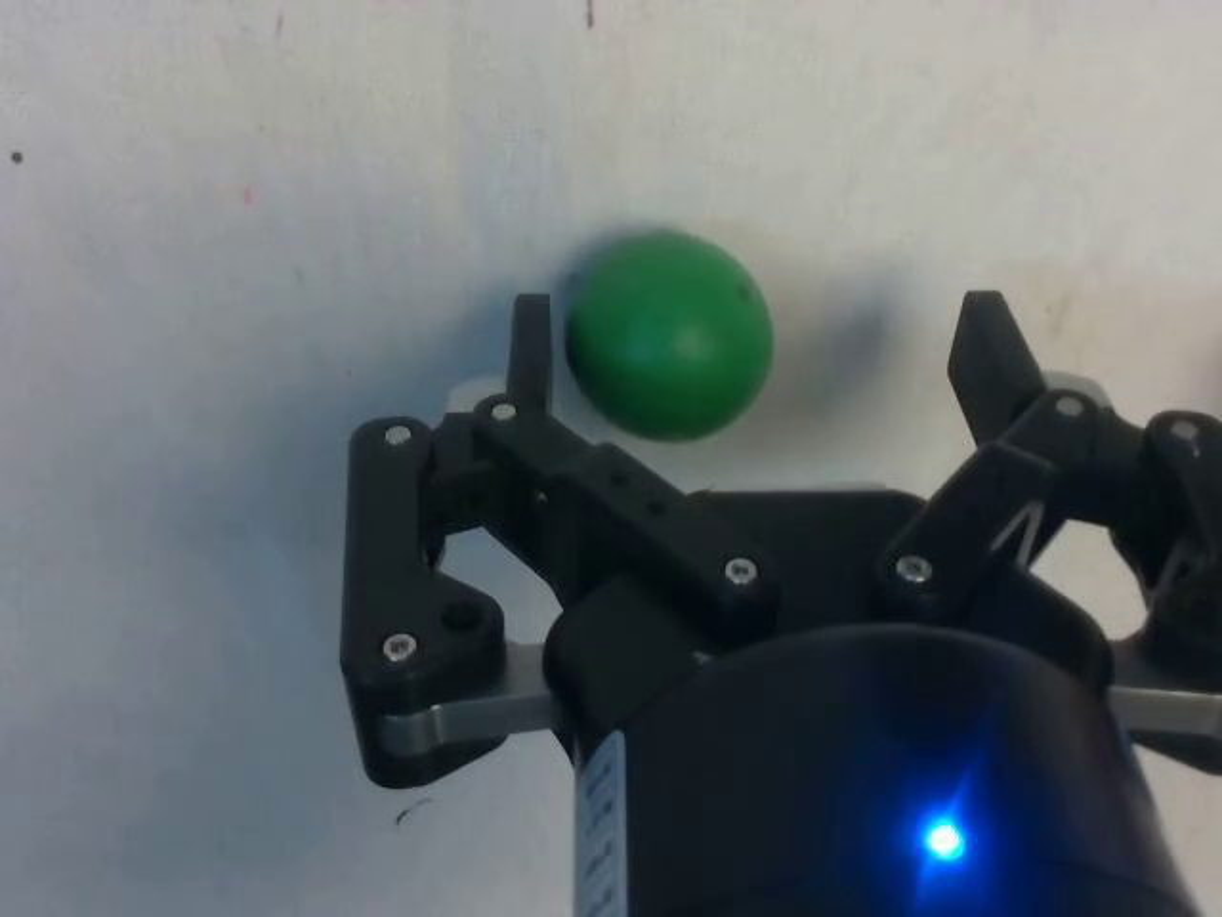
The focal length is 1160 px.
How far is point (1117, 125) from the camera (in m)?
0.252
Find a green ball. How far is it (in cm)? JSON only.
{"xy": [669, 335], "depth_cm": 22.7}
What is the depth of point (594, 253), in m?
0.255
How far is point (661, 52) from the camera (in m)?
0.230
